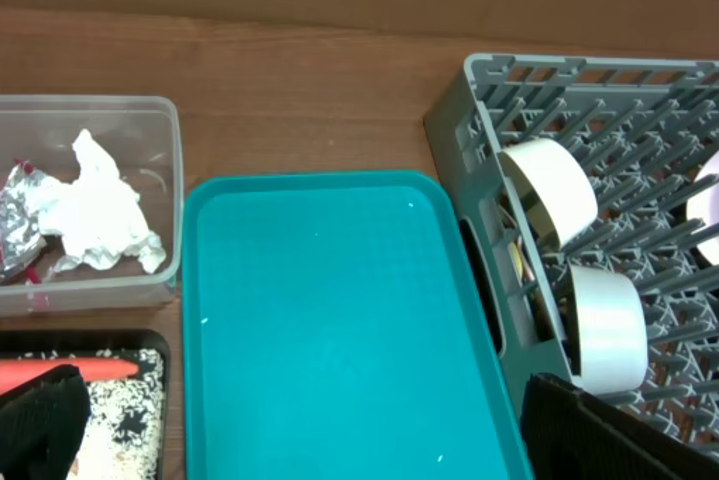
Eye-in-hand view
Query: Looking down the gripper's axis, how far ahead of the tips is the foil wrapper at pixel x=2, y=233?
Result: 30.0 cm forward.
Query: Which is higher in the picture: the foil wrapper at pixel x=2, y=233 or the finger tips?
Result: In the picture, the foil wrapper at pixel x=2, y=233 appears higher than the finger tips.
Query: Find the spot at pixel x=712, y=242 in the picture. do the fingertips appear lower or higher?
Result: The fingertips are lower in the picture.
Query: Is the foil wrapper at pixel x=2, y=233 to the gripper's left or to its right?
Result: Left for the foil wrapper at pixel x=2, y=233.
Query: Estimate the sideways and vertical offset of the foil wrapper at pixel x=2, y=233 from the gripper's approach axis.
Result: It's 27.9 cm left and 11.6 cm down in the gripper's frame.
